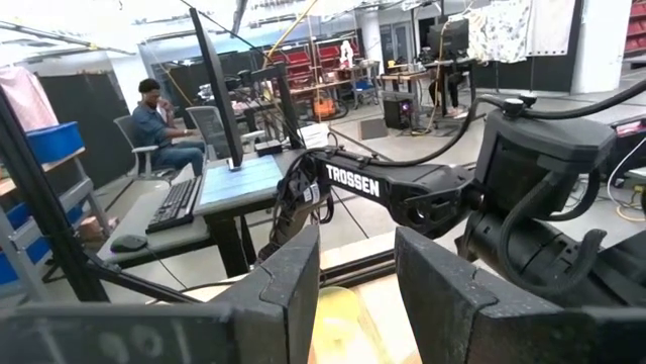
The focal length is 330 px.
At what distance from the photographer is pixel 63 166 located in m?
2.735

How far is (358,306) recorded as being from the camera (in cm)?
73.8

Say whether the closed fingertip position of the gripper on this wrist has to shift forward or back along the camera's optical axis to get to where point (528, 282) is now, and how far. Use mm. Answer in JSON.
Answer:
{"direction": "forward", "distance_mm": 131}

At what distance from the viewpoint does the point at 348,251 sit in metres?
0.950

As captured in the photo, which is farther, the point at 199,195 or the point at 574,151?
the point at 199,195

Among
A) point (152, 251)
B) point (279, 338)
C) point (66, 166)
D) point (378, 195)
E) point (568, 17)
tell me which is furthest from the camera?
point (568, 17)

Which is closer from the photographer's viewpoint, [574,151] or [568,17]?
[574,151]

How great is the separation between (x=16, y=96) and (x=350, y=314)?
412.4 cm

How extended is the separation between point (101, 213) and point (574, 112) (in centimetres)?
368.5

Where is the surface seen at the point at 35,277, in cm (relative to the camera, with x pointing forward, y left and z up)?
(203.6, 183.1, -58.7)

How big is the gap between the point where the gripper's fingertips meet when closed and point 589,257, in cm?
19.9

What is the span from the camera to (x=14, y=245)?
191.7cm

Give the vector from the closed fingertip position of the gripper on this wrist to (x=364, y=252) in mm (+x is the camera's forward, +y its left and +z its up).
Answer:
(821, -96, -175)

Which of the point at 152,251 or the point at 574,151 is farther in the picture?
the point at 152,251

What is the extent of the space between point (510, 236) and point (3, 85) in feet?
14.644

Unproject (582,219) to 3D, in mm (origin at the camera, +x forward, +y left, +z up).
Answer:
(2298, -1813, -255)

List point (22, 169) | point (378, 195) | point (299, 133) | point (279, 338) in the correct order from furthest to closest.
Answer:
point (299, 133), point (22, 169), point (378, 195), point (279, 338)

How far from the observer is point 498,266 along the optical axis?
0.866 feet

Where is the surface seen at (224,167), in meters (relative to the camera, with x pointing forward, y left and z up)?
(1.454, 0.456, 0.073)

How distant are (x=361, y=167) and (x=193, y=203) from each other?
3.315 ft

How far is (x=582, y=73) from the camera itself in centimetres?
489.0

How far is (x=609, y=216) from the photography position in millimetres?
2282

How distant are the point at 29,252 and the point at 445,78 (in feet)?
17.447

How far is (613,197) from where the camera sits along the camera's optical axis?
2.464 m

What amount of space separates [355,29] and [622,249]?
6.027m

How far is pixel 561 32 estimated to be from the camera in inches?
190.32

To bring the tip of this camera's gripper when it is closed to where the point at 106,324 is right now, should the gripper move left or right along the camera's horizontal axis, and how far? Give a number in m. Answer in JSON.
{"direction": "left", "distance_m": 0.035}
